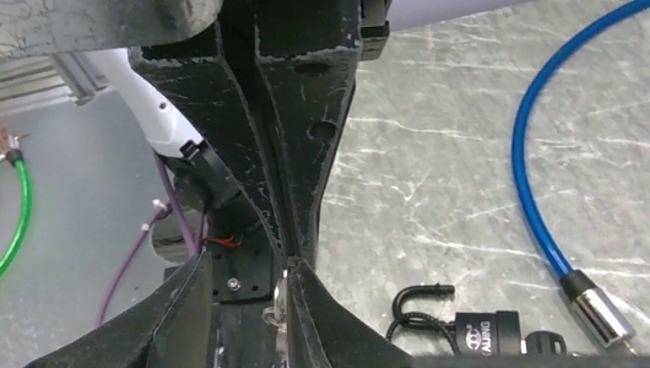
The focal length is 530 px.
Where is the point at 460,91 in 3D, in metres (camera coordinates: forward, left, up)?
(0.613, -0.148, 0.102)

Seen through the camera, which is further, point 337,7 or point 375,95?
point 375,95

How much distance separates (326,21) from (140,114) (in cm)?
33.6

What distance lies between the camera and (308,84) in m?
0.125

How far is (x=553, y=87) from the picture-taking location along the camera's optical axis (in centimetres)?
58.9

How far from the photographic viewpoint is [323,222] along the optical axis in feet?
1.777

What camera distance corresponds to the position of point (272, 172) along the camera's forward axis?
0.531 feet

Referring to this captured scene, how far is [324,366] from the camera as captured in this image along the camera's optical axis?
0.073 meters

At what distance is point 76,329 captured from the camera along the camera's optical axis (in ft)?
1.689

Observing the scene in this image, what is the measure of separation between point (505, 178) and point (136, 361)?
19.75 inches

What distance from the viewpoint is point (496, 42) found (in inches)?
25.50

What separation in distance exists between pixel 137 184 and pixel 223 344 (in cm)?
24.1

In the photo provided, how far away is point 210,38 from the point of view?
0.110 meters

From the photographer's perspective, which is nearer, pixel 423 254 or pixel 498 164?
pixel 423 254

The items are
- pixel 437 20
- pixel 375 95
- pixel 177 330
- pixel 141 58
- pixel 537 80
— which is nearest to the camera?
pixel 177 330

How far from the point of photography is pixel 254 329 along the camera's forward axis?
0.484 meters

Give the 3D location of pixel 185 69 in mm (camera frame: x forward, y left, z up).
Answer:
(114, 31, 25)

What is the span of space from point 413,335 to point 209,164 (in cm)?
22.5

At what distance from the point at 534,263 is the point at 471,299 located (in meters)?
0.063

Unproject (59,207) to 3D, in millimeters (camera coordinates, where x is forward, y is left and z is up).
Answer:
(623, 327, -29)

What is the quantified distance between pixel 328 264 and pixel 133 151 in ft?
1.011

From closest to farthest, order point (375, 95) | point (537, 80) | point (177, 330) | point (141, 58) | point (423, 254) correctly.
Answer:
point (177, 330) → point (141, 58) → point (423, 254) → point (537, 80) → point (375, 95)

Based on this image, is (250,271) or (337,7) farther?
(250,271)
